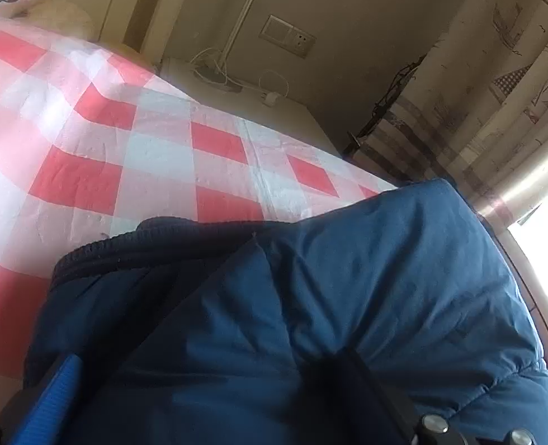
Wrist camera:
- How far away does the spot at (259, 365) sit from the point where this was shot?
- 3.7 inches
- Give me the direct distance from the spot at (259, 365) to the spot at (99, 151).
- 8.4 inches
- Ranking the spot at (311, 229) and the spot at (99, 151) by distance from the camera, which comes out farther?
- the spot at (99, 151)
